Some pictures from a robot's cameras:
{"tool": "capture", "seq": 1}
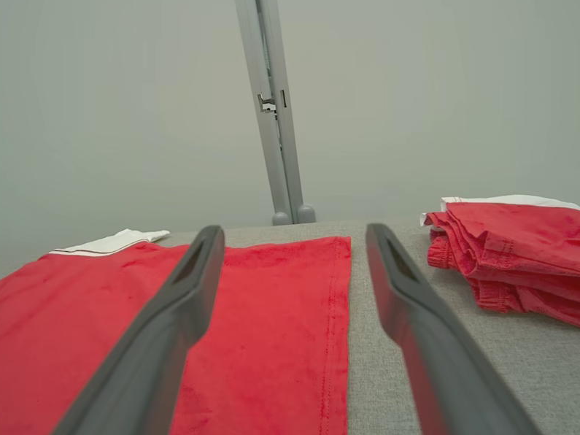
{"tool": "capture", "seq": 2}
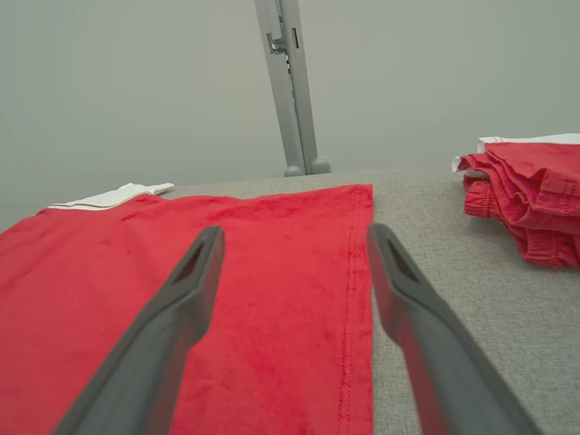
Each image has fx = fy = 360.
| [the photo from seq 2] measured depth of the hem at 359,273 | 253 millimeters. |
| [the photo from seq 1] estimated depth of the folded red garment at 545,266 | 243 millimeters. |
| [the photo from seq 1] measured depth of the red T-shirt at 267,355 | 268 millimeters. |
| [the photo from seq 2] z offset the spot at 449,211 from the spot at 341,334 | 97 millimeters. |
